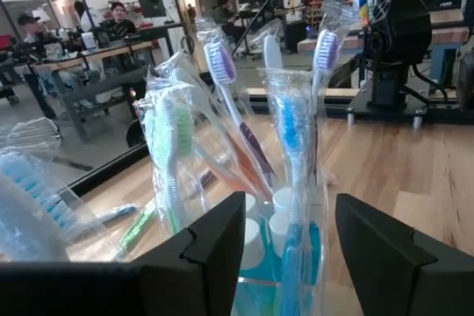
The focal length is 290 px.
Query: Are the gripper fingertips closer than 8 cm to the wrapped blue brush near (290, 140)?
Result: Yes
